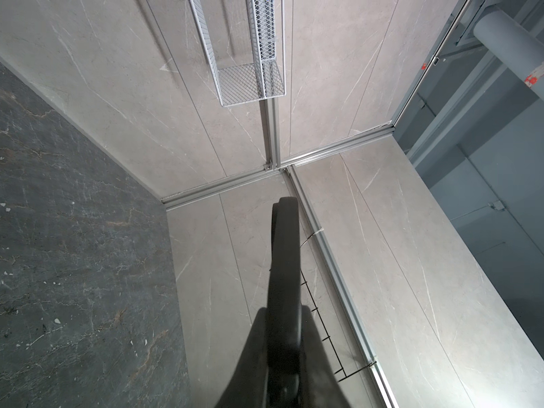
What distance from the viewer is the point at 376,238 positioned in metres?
0.767

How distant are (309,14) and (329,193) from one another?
52.9 cm

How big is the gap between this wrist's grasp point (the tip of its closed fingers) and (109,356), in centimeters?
42.5

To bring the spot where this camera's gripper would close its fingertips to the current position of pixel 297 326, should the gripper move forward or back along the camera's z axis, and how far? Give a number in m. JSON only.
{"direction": "back", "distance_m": 0.025}

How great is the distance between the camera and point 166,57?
446 millimetres

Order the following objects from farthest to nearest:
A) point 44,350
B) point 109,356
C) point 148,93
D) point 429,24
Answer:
point 429,24
point 148,93
point 109,356
point 44,350

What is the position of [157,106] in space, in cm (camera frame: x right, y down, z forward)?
(-25.8, -20.7, 52.5)

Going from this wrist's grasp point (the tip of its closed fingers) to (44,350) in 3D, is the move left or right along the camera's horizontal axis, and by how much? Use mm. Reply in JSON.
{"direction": "left", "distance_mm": 273}

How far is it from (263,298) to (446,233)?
64.9cm

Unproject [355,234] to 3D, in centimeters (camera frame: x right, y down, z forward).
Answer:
(29.1, 9.6, 77.8)

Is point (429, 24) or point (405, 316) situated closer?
point (429, 24)

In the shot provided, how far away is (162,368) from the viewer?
1.675ft

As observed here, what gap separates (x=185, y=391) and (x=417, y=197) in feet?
2.931

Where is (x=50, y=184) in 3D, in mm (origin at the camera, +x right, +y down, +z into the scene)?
(-337, -28, 368)

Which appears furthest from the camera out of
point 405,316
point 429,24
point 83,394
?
point 405,316

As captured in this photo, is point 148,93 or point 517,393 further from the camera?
point 517,393

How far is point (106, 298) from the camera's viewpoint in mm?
413

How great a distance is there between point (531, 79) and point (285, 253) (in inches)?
79.42

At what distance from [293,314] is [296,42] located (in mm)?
565

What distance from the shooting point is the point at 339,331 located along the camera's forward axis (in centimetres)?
66.8

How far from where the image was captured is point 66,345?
319mm

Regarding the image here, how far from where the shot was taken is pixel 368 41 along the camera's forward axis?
0.553 m

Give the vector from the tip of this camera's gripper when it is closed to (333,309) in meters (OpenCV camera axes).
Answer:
(0.181, 0.251, 0.596)

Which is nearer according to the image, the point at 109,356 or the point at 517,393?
the point at 109,356

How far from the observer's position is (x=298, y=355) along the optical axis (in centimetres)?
7.0

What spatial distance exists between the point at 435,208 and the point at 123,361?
95.1 centimetres

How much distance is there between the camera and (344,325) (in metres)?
0.673
